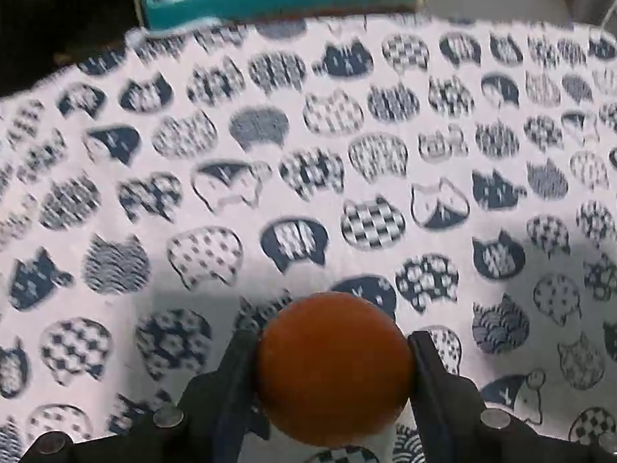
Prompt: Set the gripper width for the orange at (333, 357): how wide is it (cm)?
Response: 4.0 cm

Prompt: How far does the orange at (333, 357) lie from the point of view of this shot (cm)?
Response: 9.6 cm

